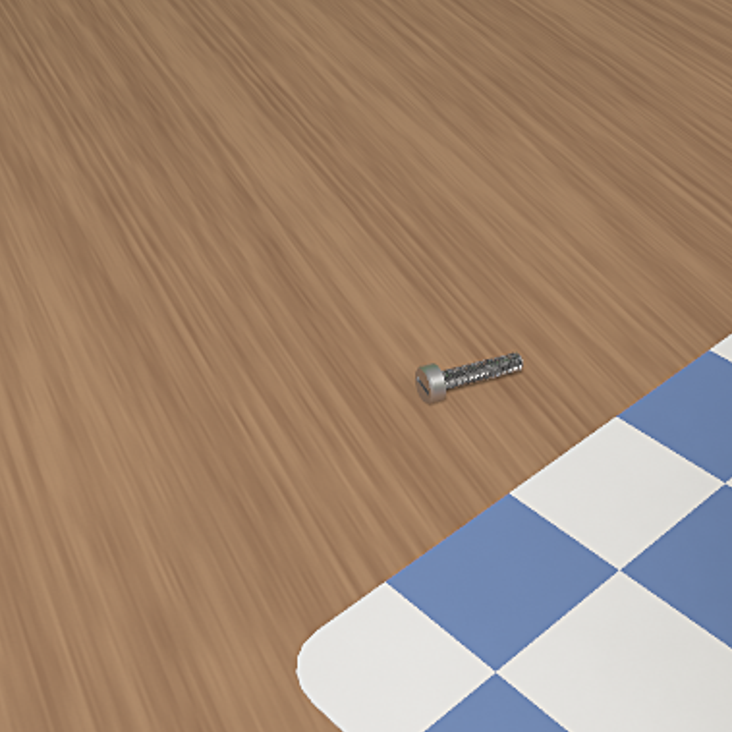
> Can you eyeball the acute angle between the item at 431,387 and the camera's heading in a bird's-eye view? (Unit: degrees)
63 degrees
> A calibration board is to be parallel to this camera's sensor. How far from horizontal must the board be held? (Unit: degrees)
51 degrees
